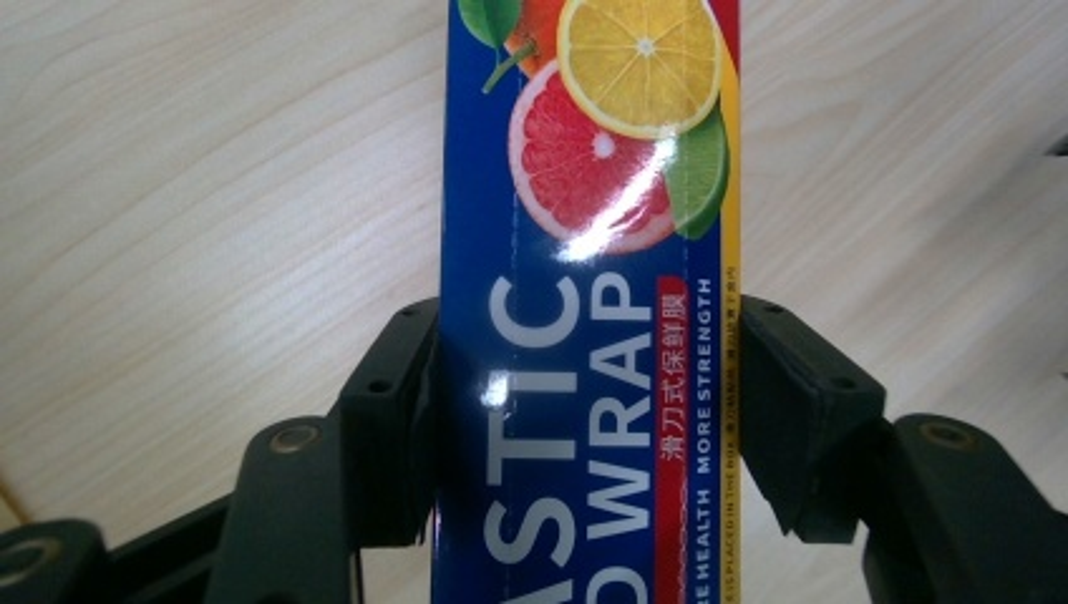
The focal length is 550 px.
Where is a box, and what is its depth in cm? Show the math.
Location: (590, 298)
Opposite edges: (442, 302), (739, 302)
Size in the image = 739 - 442 = 297 px
Physical size ~ 4.9 cm
Distance from the camera = focal length * physical size / size in the image = 550 * 4.9 / 297 = 9.1 cm
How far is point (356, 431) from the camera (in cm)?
7.1
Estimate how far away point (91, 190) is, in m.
0.194
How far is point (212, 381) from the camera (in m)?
0.204
